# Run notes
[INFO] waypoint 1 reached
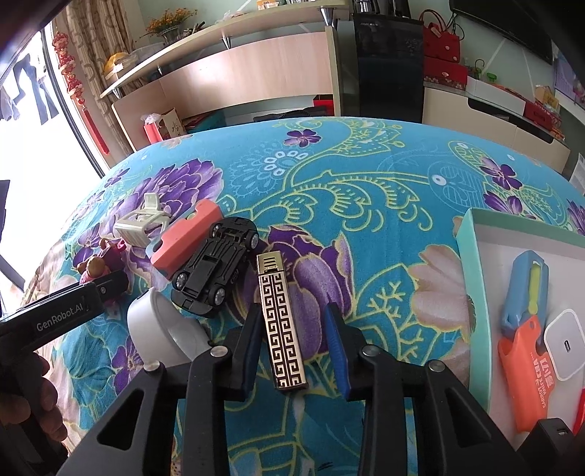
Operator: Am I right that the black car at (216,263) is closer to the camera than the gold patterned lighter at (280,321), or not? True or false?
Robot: false
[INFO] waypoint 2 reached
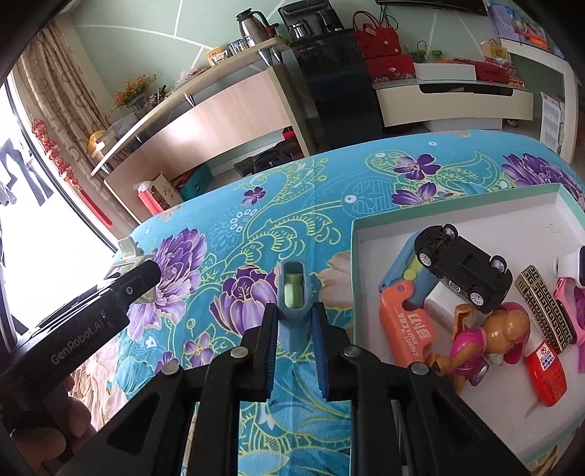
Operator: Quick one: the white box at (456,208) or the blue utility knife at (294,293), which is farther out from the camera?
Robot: Looking at the blue utility knife at (294,293) and the white box at (456,208), the one further back is the white box.
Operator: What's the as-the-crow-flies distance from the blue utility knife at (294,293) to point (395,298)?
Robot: The distance separating the blue utility knife at (294,293) and point (395,298) is roughly 3in.
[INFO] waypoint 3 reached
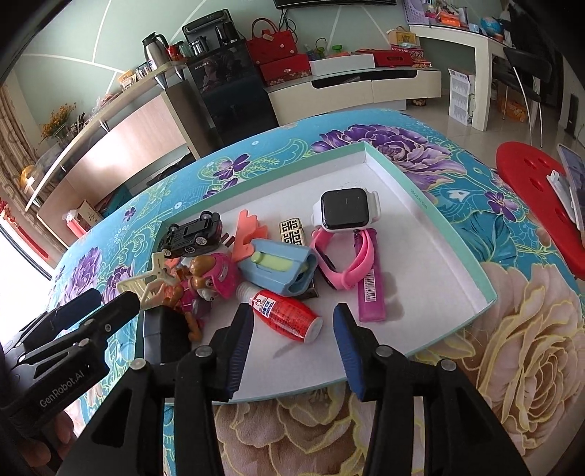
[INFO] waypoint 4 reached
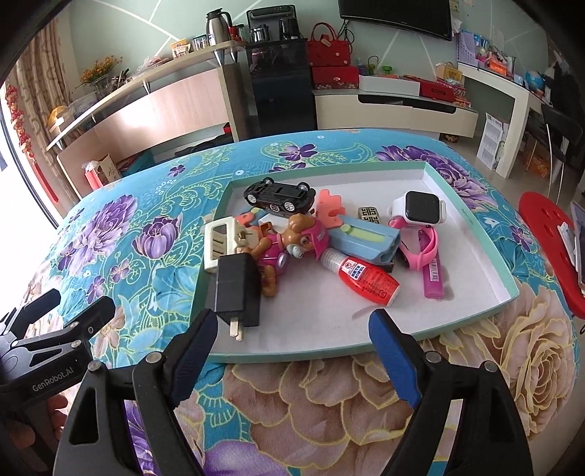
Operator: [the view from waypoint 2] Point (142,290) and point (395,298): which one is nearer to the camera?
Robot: Of point (395,298) and point (142,290), the one nearer the lens is point (142,290).
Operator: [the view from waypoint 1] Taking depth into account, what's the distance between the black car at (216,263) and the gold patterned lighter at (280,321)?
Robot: The vector from the black car at (216,263) to the gold patterned lighter at (280,321) has a length of 2in.
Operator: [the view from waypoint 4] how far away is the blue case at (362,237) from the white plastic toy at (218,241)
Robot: distance from the white plastic toy at (218,241) to the blue case at (362,237) is roughly 5in
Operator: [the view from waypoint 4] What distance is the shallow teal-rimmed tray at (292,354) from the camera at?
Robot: Along the camera's viewing axis, the shallow teal-rimmed tray at (292,354) is 5in out.
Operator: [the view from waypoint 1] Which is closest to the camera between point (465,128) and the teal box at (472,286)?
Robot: Out of point (465,128) and the teal box at (472,286), closest to the camera is the teal box at (472,286).
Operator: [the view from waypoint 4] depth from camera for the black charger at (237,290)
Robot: Along the camera's viewing axis, the black charger at (237,290) is 6in out.
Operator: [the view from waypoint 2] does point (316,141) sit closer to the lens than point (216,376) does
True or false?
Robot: false
